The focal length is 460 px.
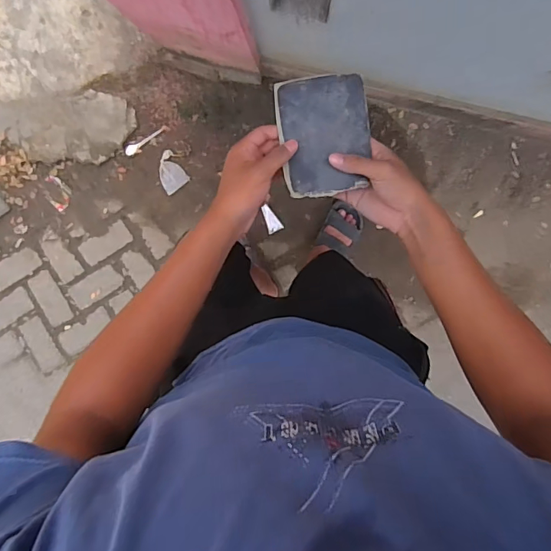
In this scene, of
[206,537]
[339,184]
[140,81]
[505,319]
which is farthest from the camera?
[140,81]

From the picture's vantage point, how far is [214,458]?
277mm

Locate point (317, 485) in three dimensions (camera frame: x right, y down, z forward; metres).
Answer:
(0.021, 0.105, 0.252)

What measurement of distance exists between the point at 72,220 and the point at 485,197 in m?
1.380

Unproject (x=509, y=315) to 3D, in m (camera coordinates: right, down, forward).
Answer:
(0.240, 0.039, 0.489)

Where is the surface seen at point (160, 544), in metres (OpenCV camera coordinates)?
(-0.053, 0.122, 0.232)

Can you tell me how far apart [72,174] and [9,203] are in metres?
0.246

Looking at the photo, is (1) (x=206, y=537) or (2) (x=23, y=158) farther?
(2) (x=23, y=158)

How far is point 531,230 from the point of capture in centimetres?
150.5

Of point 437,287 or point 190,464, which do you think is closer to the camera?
point 190,464

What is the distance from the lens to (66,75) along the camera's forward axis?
4.550 feet

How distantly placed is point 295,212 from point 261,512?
132.9 cm

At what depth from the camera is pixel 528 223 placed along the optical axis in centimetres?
149.6

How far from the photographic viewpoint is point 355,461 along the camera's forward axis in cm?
26.7

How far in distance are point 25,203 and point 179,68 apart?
70.8cm

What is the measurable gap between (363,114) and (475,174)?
106.8cm

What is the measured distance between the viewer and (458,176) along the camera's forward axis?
146.4 cm

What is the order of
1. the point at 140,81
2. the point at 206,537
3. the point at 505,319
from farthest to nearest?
the point at 140,81
the point at 505,319
the point at 206,537

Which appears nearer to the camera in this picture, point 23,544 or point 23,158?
point 23,544

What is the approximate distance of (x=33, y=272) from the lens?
1625 mm

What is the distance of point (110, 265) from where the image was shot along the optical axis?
5.213 feet

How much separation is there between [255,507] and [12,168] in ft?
5.318

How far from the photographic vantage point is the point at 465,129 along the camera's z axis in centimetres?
142.1
